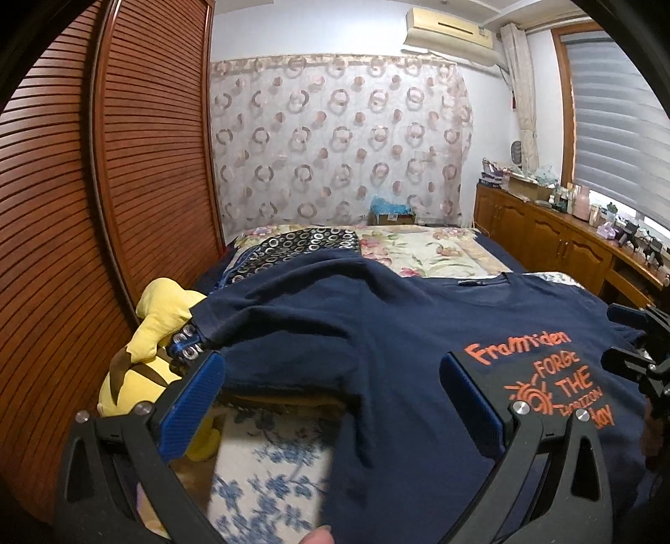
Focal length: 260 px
- How do the spot at pixel (389, 251) and the spot at pixel (391, 158) compare, which is closer to the camera?
Options: the spot at pixel (391, 158) | the spot at pixel (389, 251)
- the spot at pixel (389, 251)
- Could you estimate how far the spot at pixel (225, 222) is from the camera?
Options: 2.08 metres | 0.99 metres | 0.47 metres
- 2.08 metres
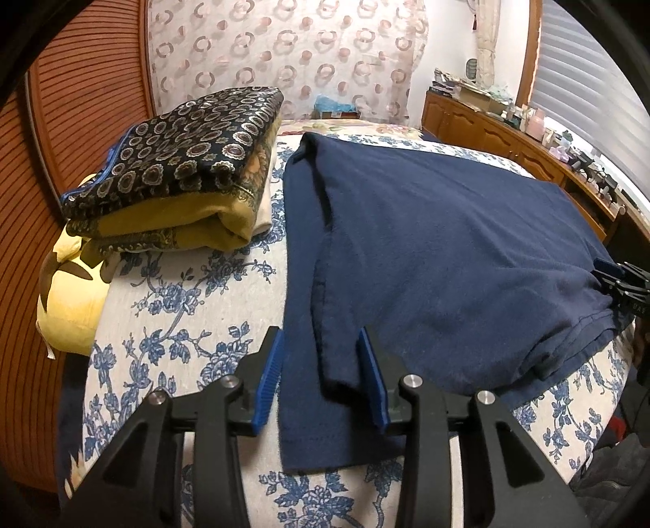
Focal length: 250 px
- How do the spot at pixel (251, 275) and the spot at pixel (376, 465) compare, which is closer to the camera?
Options: the spot at pixel (251, 275) | the spot at pixel (376, 465)
- the spot at pixel (376, 465)
- Could you estimate how far the spot at pixel (522, 181) is from the camera?
Options: 0.45 metres | 0.32 metres | 0.90 metres | 0.63 metres
- 0.32 metres
